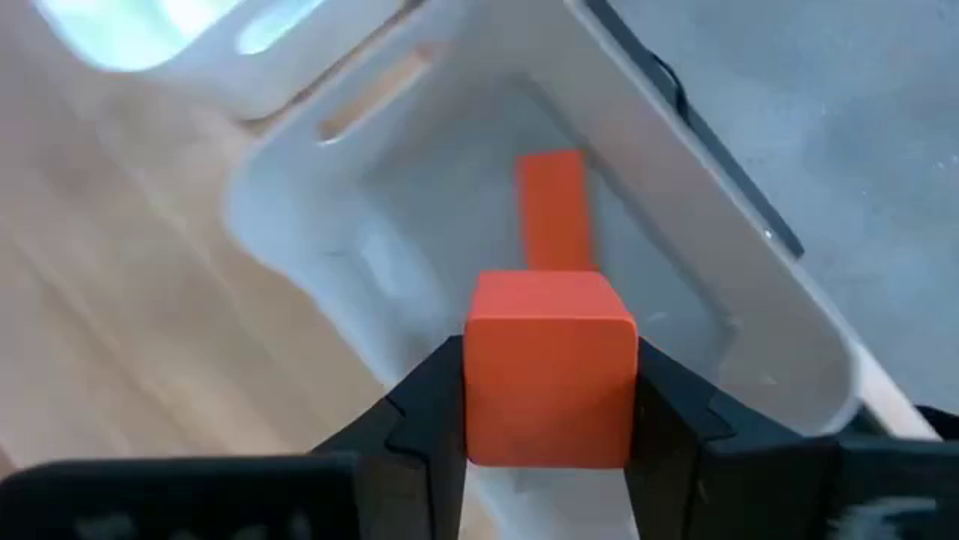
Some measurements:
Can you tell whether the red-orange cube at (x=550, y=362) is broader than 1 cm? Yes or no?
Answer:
Yes
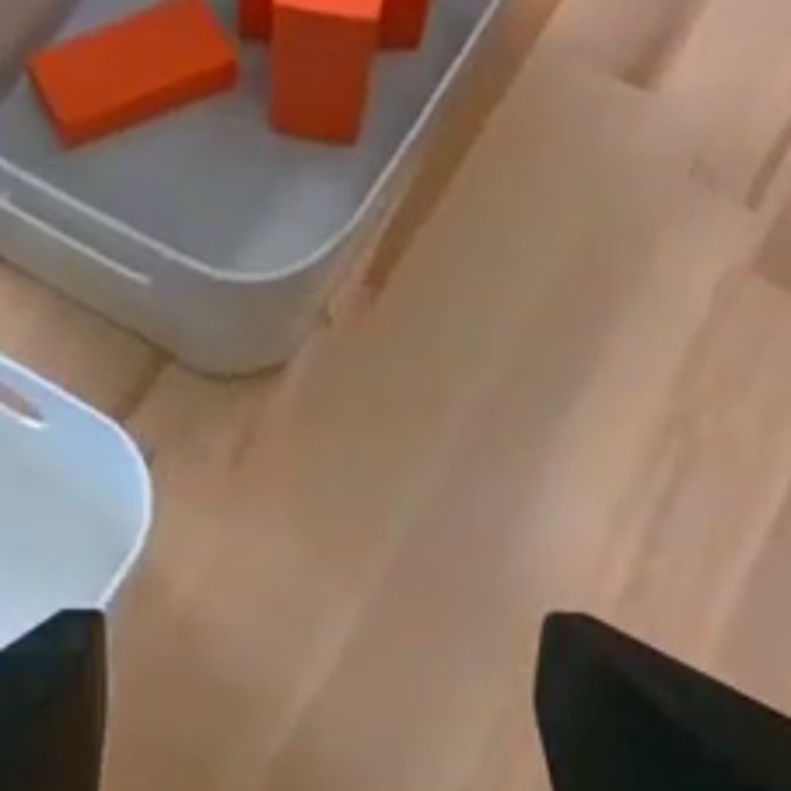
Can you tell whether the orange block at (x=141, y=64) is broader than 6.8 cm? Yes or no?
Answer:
No
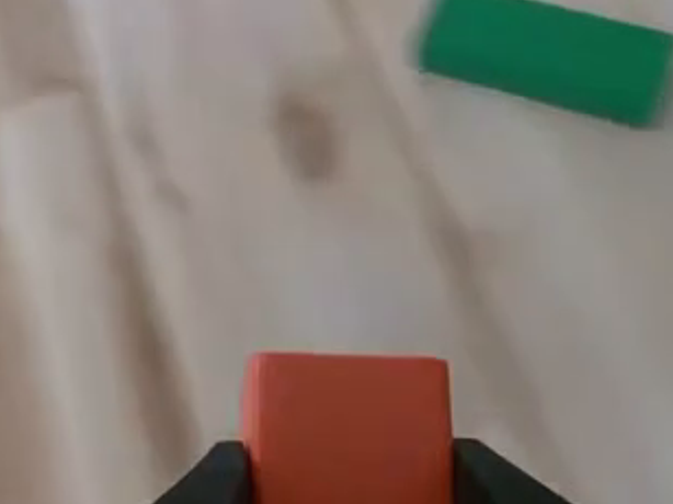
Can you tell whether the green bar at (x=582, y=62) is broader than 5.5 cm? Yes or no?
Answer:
No
